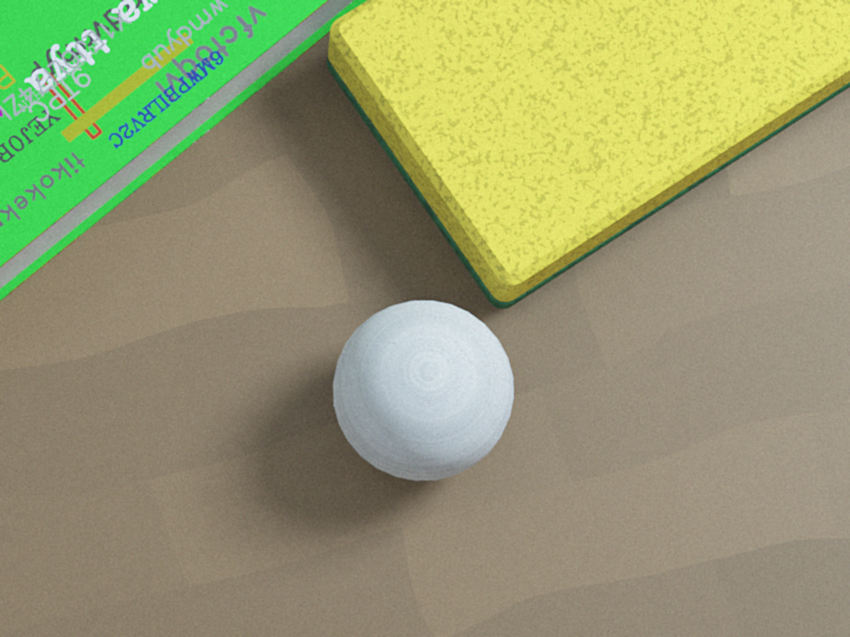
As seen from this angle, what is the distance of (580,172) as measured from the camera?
68.4 centimetres

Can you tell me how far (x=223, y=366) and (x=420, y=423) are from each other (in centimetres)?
5.9

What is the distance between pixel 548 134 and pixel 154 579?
0.435 feet

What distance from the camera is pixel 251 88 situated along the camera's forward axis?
709 millimetres

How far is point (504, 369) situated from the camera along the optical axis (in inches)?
26.29

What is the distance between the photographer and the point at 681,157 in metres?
0.686

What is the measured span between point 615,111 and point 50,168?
127 mm

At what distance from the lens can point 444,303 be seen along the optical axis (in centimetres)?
67.3

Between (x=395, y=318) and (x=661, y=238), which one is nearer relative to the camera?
(x=395, y=318)

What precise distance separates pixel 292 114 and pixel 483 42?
0.050 meters

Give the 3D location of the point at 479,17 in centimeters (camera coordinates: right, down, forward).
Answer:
(1.2, -6.8, 69.1)

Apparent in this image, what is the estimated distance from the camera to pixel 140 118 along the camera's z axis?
2.231 feet

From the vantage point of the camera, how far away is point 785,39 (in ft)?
2.279

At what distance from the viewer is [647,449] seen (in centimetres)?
69.6

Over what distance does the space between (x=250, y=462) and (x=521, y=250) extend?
0.255ft

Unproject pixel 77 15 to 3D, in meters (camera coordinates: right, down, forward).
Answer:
(-0.078, -0.068, 0.685)

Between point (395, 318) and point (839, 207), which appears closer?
point (395, 318)

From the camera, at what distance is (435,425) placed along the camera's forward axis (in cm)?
65.7

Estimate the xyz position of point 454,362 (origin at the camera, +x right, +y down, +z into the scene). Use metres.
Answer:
(0.006, 0.009, 0.658)

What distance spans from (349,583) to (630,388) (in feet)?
0.258
